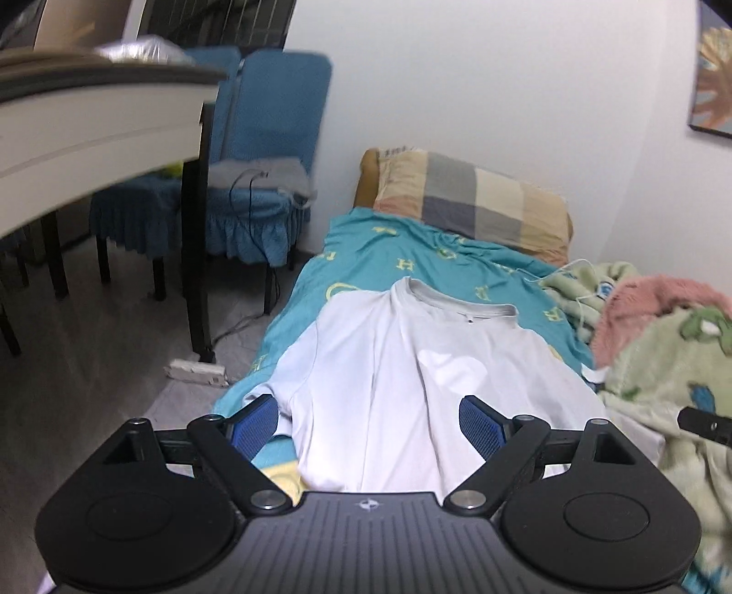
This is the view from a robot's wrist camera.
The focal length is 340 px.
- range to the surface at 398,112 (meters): 1.125
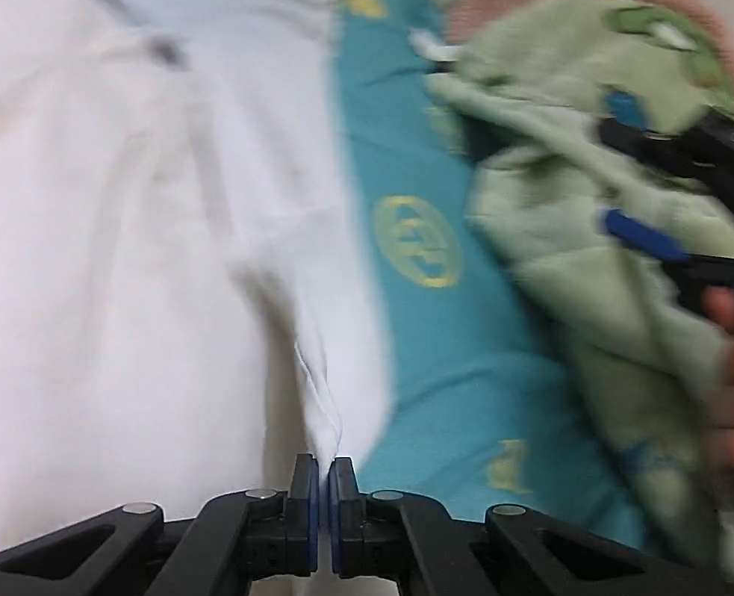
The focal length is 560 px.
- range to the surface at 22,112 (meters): 0.243
